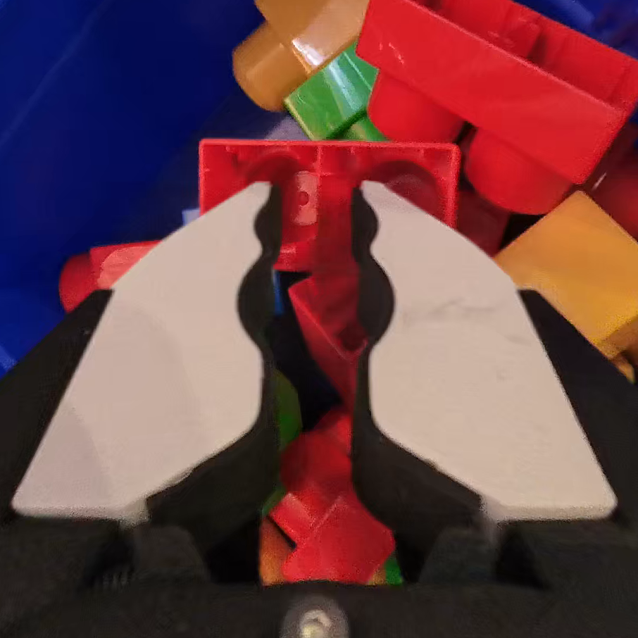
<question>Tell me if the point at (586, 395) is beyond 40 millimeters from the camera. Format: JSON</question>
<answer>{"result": true}</answer>
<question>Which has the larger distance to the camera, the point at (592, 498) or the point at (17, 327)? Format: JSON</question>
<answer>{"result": "point at (17, 327)"}</answer>
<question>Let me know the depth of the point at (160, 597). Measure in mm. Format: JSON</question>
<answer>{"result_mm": 56}</answer>
